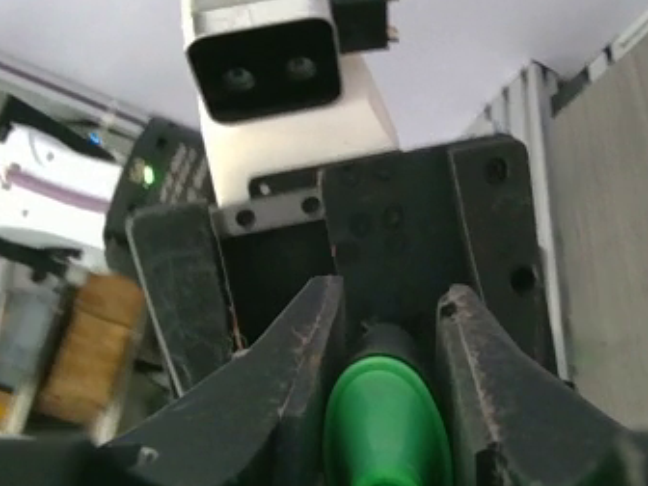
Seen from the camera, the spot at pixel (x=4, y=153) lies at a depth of 0.496m.
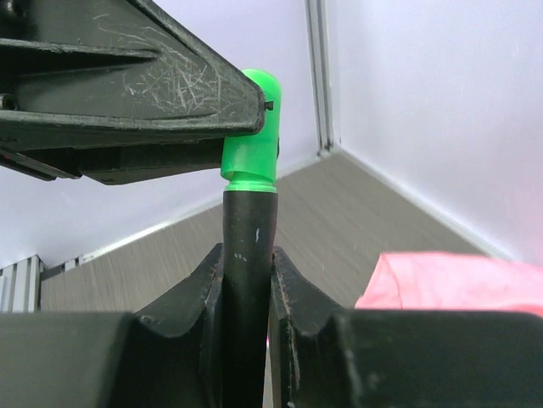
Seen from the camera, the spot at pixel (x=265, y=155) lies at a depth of 0.112m.
